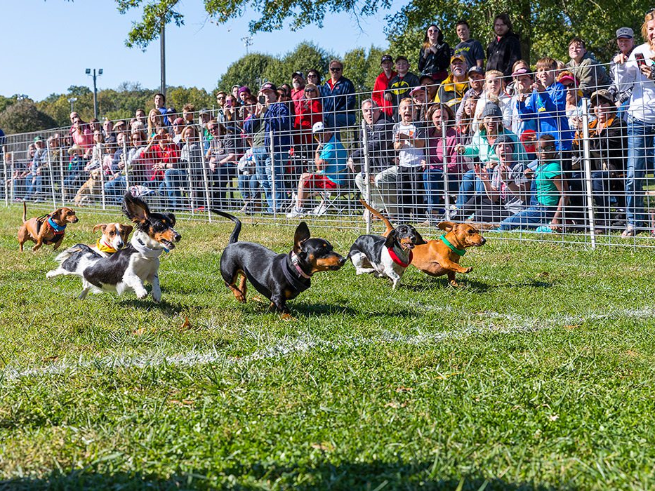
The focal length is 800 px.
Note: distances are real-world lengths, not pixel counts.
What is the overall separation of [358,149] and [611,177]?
369 cm

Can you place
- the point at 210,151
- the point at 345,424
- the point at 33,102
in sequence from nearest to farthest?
1. the point at 345,424
2. the point at 210,151
3. the point at 33,102

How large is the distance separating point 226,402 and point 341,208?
855cm

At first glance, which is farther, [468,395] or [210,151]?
[210,151]

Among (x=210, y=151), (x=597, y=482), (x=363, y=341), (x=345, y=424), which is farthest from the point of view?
(x=210, y=151)

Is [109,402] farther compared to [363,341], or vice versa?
[363,341]

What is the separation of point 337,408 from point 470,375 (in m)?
0.82

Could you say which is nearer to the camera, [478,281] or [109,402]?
[109,402]

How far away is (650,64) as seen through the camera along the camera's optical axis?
8.63 meters

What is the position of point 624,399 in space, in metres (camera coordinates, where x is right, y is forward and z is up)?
(1.31, 3.50, -0.68)

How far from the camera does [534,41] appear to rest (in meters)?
22.9

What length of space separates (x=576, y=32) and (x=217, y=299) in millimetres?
17694

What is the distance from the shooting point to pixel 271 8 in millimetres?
18952

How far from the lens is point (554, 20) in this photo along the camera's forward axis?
20.0 metres

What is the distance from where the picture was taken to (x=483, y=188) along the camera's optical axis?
10.3m

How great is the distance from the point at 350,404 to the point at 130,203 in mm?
2801

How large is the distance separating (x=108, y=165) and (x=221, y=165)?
411cm

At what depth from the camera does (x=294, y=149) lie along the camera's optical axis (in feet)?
41.4

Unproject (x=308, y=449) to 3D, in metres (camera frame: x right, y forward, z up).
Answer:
(-0.07, 2.97, -0.76)

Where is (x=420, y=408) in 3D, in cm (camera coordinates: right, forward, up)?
(40, 344, -70)

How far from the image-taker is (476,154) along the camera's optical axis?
399 inches

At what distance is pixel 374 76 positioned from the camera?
56757mm

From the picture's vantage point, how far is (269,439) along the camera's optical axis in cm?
309
